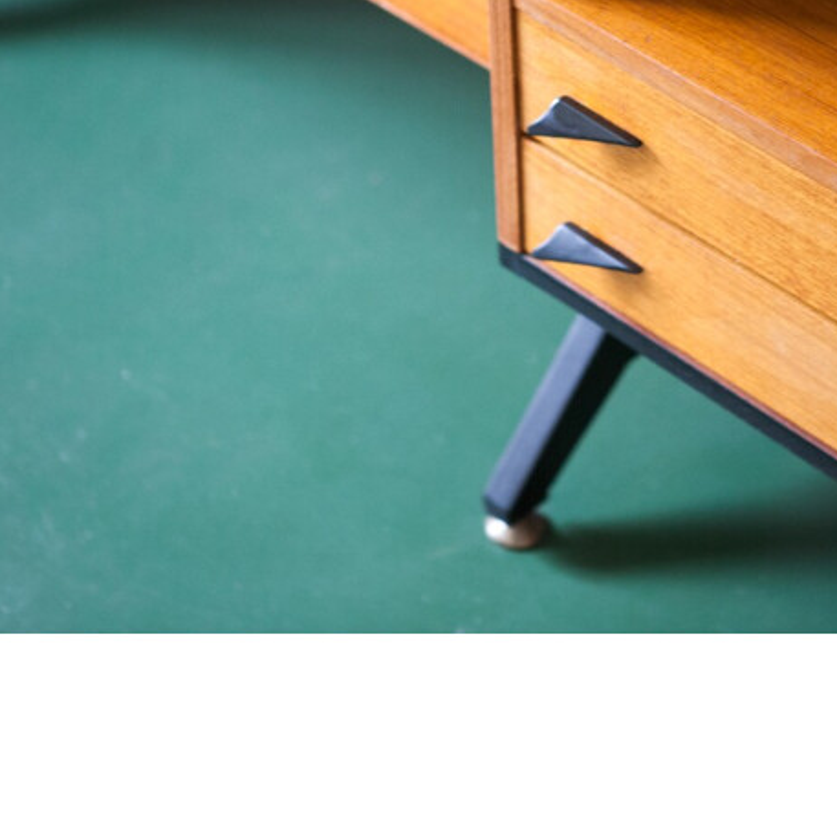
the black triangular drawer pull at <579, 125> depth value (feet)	4.5
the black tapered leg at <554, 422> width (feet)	0.1
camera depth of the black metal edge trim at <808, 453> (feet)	4.7
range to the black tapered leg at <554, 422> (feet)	5.5
